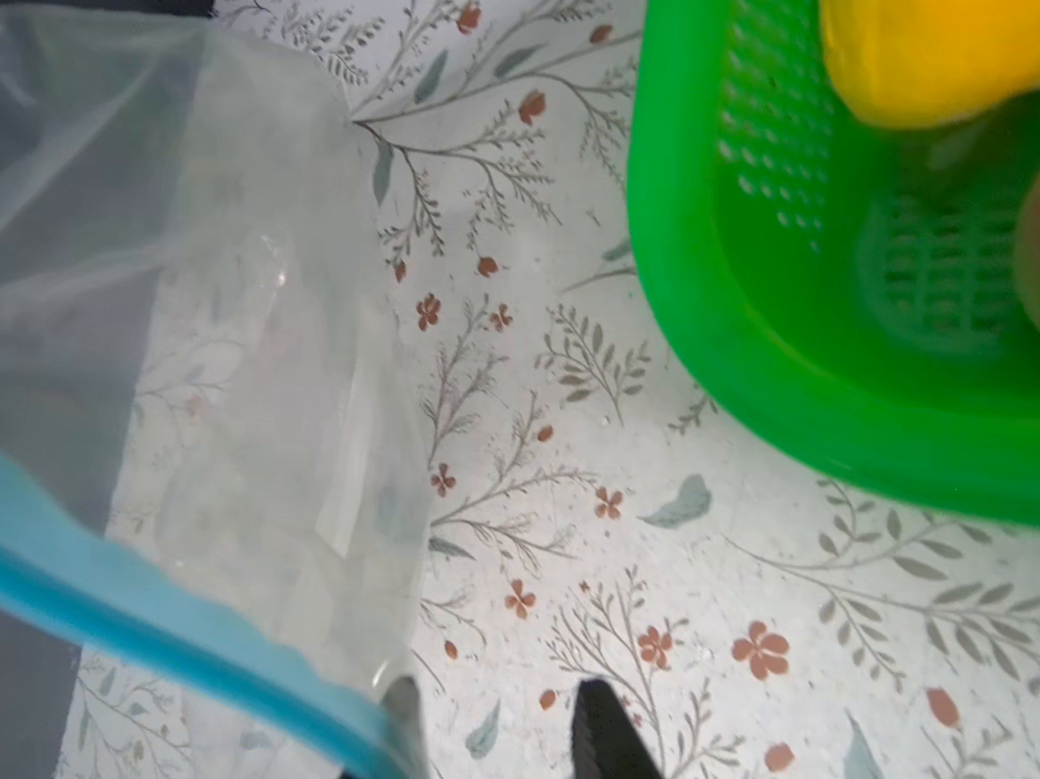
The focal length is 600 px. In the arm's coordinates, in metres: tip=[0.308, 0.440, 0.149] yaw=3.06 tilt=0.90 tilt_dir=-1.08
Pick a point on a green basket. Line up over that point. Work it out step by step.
Green basket: pixel (766, 243)
Going straight down, the gripper lands at: (733, 622)
Gap right in the picture ≈ 0.033 m
Gap up in the picture ≈ 0.094 m
Picture right, in the arm's axes = (cos(yaw), sin(yaw)) = (cos(3.06), sin(3.06)) = (-0.997, 0.082)
Picture up, in the arm's axes = (-sin(yaw), cos(yaw)) = (-0.082, -0.997)
Move = gap right × picture right + gap up × picture up = 0.033 × (-0.997, 0.082) + 0.094 × (-0.082, -0.997) = (-0.041, -0.091) m
Goal = tip + move = (0.308, 0.440) + (-0.041, -0.091) = (0.267, 0.349) m
Length of the move = √((-0.041)² + (-0.091)²) = 0.100 m
Lined up already (within 0.02 m)? 0.100 ≥ 0.02, so no
